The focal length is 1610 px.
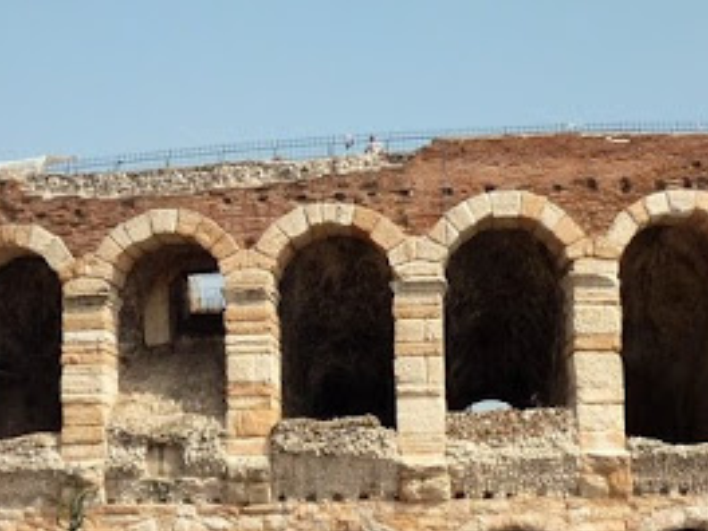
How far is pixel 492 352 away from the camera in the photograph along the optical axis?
34.5 meters

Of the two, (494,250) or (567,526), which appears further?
(494,250)

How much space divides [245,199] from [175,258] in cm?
279

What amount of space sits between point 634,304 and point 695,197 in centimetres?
460

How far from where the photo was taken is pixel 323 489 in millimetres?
27571

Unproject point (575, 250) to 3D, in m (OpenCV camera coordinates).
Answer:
(3.79, -0.24, 28.09)

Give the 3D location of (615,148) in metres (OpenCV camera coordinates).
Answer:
(4.55, -2.03, 28.70)

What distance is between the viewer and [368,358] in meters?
34.2

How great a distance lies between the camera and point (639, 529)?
27.3 metres

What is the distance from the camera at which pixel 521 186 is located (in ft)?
93.4

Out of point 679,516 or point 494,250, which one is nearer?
point 679,516

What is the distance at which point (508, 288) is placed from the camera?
108 ft

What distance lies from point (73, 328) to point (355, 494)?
236 inches

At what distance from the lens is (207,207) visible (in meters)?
29.1

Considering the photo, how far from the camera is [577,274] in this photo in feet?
91.7

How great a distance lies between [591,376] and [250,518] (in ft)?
20.7

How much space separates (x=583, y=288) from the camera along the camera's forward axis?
91.6 ft

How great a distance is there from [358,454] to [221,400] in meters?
3.23

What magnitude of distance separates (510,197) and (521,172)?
1.63 ft

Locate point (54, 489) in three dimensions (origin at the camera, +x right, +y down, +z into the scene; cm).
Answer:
(-535, 401, 2831)
